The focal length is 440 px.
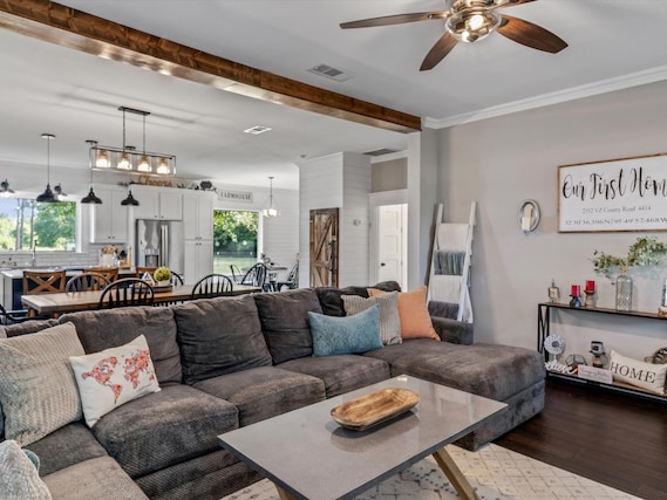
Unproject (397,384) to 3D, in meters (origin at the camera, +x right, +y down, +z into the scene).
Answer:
(0.38, 0.79, 2.58)

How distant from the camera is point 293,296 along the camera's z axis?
3574mm

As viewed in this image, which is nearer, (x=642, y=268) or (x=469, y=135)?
(x=642, y=268)

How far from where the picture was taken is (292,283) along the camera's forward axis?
937 centimetres

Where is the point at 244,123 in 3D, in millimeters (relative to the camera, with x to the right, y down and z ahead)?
(-1076, -1528, 5276)

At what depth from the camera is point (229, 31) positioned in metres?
3.02

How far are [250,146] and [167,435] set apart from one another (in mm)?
5066

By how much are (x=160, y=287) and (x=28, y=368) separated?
8.82ft

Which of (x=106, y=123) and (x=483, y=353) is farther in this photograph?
(x=106, y=123)

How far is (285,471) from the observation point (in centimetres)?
161

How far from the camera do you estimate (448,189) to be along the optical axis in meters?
5.34

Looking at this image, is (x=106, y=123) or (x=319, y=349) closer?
(x=319, y=349)

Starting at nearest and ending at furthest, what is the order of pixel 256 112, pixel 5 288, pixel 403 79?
pixel 403 79, pixel 256 112, pixel 5 288

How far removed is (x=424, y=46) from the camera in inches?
129

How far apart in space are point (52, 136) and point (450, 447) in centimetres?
611

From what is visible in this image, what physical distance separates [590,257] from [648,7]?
86.6 inches

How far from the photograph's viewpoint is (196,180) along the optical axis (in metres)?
9.69

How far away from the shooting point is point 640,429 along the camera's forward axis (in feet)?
10.3

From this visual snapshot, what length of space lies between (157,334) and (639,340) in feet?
13.1

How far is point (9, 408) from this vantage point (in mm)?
1922

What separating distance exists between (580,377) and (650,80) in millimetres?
2684

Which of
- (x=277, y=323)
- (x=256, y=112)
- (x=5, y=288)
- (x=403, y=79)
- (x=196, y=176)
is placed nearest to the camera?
(x=277, y=323)

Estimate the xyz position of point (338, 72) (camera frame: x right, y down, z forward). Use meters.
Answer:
(0.04, -1.53, 3.76)
